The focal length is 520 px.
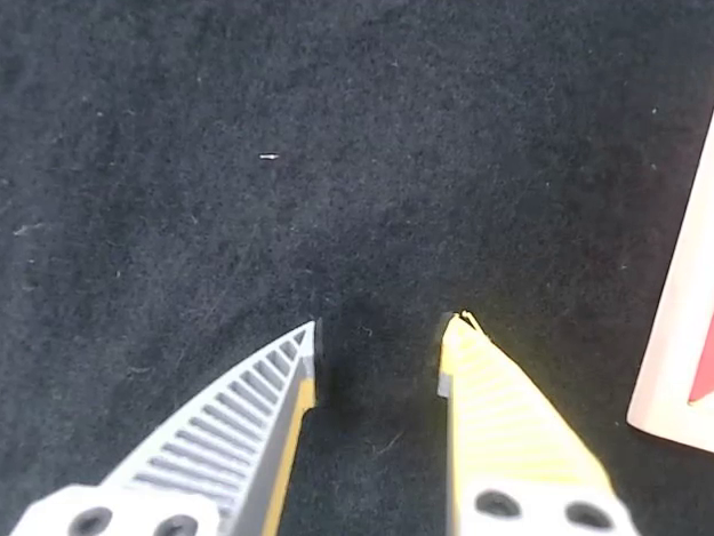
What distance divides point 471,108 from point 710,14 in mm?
76

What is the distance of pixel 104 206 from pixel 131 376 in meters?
0.044

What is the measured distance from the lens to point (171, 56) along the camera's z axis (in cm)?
13.4

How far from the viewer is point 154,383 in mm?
134

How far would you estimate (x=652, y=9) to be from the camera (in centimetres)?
14.7

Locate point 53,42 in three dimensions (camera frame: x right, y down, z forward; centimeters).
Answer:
(-7.8, -5.7, 13.0)

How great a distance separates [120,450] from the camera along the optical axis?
13.4cm

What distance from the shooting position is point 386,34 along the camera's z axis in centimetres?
14.0

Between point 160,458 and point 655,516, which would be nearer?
point 160,458

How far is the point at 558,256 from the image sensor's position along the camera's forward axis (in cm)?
14.5

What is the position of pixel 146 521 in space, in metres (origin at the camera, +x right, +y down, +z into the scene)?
(-0.028, 0.034, 0.070)

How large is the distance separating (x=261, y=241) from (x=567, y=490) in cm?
9.1

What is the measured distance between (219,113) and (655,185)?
12.1cm

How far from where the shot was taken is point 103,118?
13.2 centimetres

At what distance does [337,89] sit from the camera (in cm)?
13.8

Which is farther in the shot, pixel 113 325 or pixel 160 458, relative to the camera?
pixel 113 325

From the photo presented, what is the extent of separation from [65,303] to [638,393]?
155 millimetres

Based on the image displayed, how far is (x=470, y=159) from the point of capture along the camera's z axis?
0.142 m

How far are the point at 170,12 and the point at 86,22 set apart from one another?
21mm

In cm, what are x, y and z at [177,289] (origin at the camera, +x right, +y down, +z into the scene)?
(-4.7, 0.6, 13.4)
